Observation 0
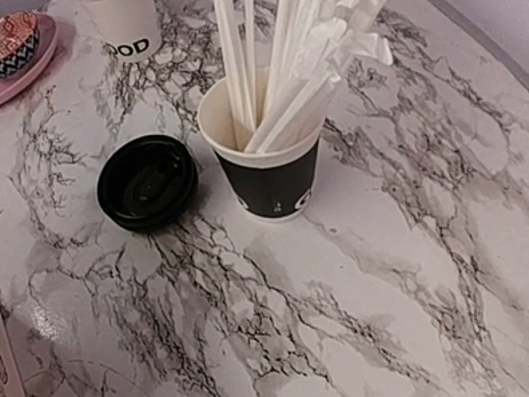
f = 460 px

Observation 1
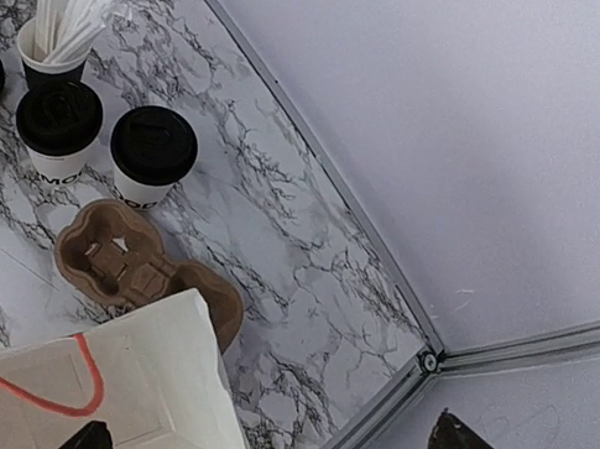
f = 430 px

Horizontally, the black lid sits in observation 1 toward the left.
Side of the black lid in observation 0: left.
